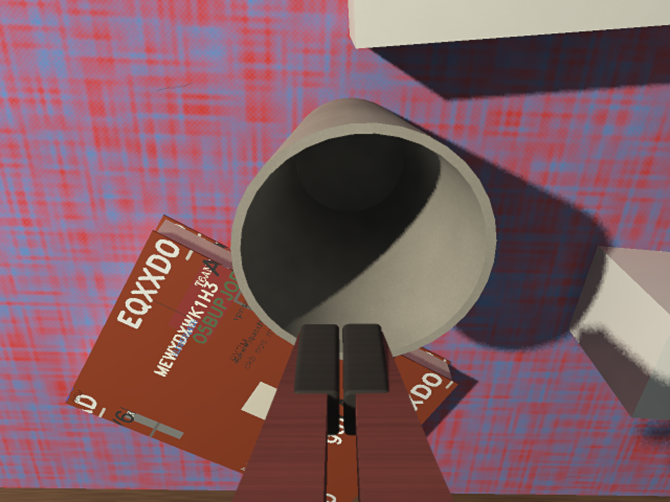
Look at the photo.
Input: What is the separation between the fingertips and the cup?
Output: 13.6 centimeters.
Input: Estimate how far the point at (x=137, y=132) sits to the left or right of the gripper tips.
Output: Left by 9.5 centimeters.
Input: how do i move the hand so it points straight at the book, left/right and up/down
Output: Left by 6.9 centimeters; down by 10.2 centimeters.
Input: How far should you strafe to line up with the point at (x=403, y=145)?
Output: Right by 3.0 centimeters.
